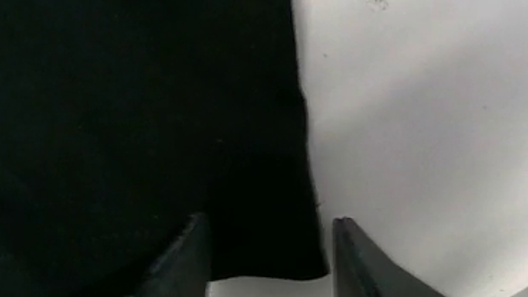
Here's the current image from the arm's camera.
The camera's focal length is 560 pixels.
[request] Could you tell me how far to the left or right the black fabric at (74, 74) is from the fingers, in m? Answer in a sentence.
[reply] Compared with the fingertips, the black fabric at (74, 74) sits off to the side by 0.051 m left.
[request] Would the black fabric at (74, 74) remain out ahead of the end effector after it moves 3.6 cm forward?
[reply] Nope
